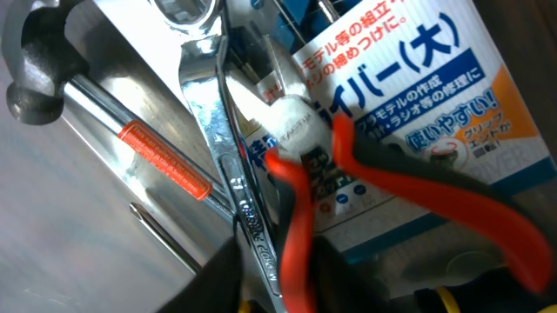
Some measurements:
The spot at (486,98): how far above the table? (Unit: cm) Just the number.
2.2
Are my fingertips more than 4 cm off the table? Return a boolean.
False.
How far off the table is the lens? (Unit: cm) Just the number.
10.2
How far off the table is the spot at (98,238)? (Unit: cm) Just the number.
0.0
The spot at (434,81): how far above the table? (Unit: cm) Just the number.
2.2
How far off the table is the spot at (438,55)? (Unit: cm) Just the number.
2.2
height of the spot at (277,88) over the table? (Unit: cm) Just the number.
2.6
